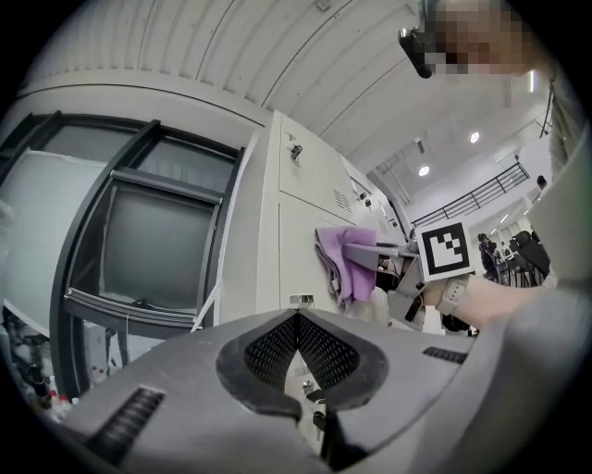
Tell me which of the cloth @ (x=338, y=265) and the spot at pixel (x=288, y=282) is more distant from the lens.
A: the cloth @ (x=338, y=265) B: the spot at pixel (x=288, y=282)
A
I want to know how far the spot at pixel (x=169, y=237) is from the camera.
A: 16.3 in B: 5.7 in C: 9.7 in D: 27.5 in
D
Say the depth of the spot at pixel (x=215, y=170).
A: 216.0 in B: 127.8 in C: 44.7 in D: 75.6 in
C
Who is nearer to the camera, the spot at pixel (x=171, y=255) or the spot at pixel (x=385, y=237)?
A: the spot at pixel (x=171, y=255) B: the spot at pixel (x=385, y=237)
B
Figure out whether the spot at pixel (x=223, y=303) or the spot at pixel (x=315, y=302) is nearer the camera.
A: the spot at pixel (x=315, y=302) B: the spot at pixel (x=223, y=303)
A
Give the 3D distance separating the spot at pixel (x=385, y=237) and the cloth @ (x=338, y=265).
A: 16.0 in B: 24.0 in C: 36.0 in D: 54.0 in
A
